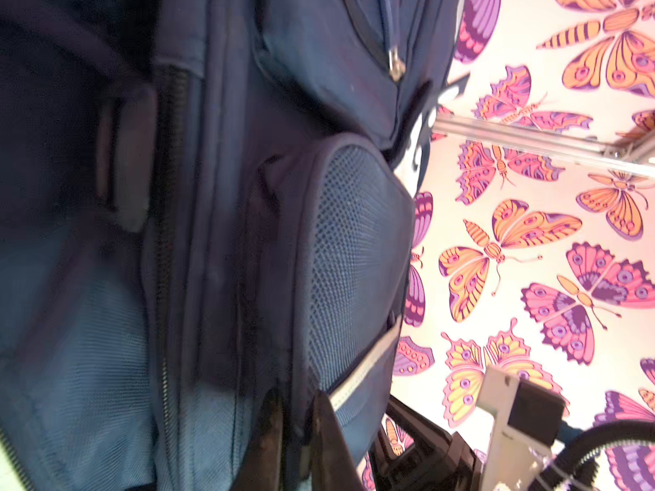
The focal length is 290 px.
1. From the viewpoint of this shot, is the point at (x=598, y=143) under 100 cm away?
Yes.
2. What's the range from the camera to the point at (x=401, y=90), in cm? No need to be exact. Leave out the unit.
17
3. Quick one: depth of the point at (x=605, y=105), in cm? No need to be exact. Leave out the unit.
59
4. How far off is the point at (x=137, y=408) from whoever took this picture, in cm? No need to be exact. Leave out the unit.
11
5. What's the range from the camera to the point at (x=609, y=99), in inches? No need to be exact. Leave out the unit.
23
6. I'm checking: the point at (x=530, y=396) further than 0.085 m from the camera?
Yes.
